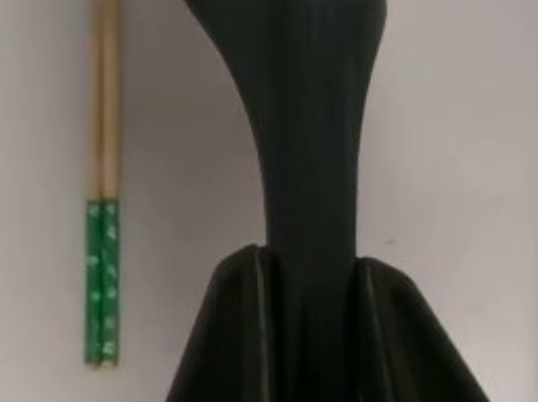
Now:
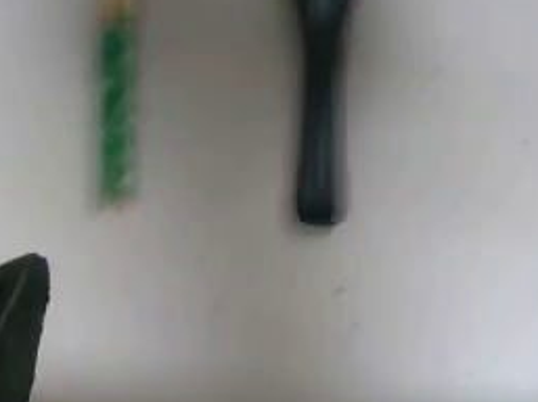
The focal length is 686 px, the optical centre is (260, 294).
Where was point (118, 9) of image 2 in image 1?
[100, 193]
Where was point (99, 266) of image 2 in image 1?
out of view
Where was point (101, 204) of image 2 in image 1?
[94, 364]
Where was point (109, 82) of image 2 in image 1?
[96, 258]
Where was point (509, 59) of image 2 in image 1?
[459, 227]
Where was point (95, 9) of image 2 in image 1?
[84, 192]
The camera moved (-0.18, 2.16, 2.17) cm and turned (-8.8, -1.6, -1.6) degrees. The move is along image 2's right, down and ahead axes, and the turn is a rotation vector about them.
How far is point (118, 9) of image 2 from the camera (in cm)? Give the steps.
In image 1: (100, 193)
Lens distortion: small
With the camera's turn undone = (100, 193) rotated by (8.8, 1.6, 1.6) degrees = (119, 79)
Shift in y = 79 - 9 = 70 px
Pixels from centre = 79 - 294 = -215 px
Depth = (focal length * move down - pixels from centre * move ahead) / shift = (686 * 2.16 - (-215) * 2.17) / 70 = (1481.76 - (-466.55)) / 70 = 1948.31 / 70 = 27.8 cm
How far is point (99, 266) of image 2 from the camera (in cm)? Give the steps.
In image 1: out of view, so can't triangulate
Estimated depth ≈ 29.7 cm
